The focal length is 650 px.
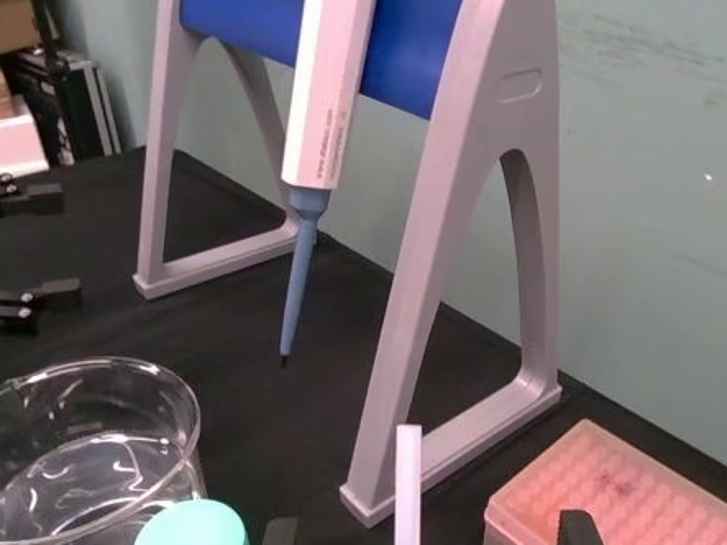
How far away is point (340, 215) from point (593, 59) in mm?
510

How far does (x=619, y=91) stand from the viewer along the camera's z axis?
63.6 cm

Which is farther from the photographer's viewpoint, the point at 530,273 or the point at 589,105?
the point at 589,105

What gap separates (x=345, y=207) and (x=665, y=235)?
20.64 inches

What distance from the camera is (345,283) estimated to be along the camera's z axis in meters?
0.549

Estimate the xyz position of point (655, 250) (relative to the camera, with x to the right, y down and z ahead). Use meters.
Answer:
(0.306, -0.023, 0.664)

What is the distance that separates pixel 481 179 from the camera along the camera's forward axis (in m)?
0.281

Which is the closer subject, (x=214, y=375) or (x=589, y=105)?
(x=214, y=375)

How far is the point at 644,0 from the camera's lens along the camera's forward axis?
1.933ft

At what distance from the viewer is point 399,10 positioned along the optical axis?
0.973ft

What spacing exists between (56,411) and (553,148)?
0.252 metres

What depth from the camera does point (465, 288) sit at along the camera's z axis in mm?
897

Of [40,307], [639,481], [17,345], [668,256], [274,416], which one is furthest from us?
[668,256]

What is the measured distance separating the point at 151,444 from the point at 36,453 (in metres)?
0.046

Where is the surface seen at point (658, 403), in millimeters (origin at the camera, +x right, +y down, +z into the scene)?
(345, 153, 732)

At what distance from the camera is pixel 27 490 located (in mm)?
265

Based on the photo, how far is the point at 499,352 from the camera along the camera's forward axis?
46.9cm

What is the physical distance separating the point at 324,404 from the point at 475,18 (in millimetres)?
260

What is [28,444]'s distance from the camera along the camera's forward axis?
27.2 centimetres

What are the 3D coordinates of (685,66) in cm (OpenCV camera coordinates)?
(29.1, -18.7, 57.9)

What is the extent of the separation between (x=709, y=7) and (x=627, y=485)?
0.447 meters

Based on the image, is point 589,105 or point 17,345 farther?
point 589,105

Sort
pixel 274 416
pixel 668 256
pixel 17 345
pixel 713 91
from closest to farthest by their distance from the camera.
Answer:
pixel 274 416 → pixel 17 345 → pixel 713 91 → pixel 668 256
